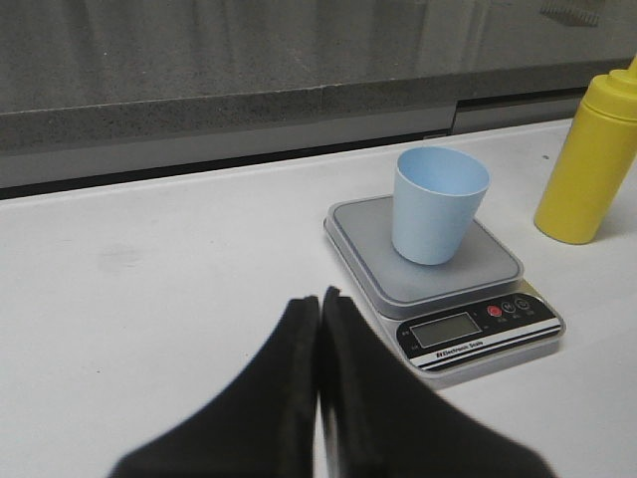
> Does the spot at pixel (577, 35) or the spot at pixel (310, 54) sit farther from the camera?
My answer is the spot at pixel (577, 35).
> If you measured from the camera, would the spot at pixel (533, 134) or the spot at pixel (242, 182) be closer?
The spot at pixel (242, 182) sits closer.
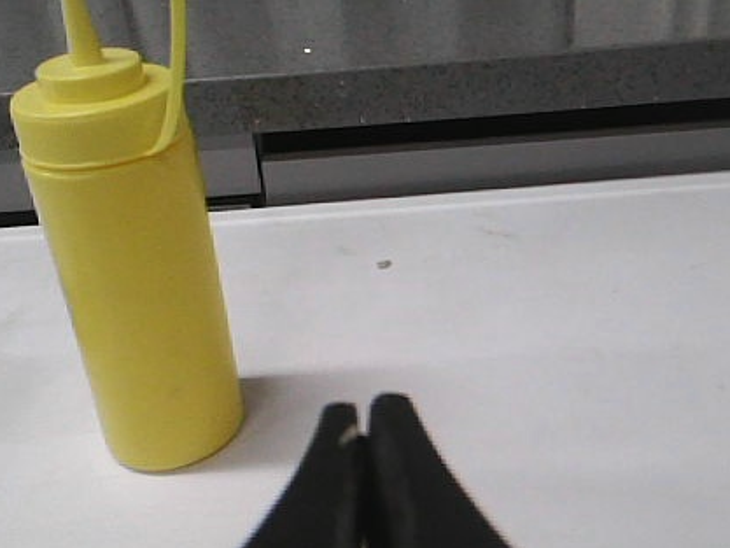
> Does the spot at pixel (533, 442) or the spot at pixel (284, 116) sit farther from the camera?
My answer is the spot at pixel (284, 116).
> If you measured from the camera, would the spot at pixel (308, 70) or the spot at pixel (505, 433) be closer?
The spot at pixel (505, 433) sits closer.
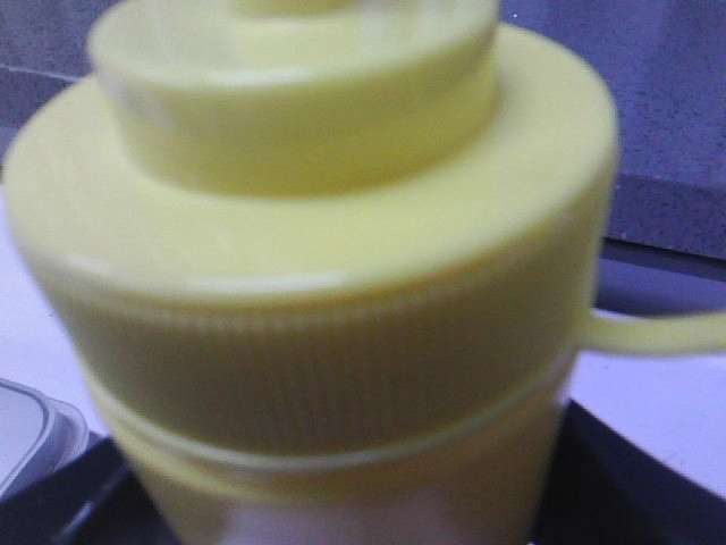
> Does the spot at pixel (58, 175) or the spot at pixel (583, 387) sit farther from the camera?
My answer is the spot at pixel (583, 387).
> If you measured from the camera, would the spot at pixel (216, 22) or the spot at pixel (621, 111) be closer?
The spot at pixel (216, 22) sits closer.
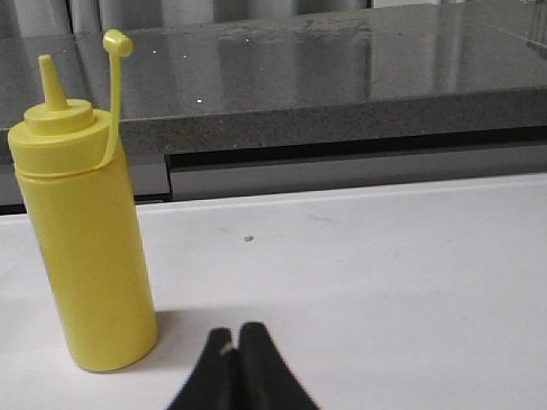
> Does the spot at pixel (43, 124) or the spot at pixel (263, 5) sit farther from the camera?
My answer is the spot at pixel (263, 5).
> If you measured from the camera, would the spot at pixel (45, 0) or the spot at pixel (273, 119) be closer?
The spot at pixel (273, 119) sits closer.
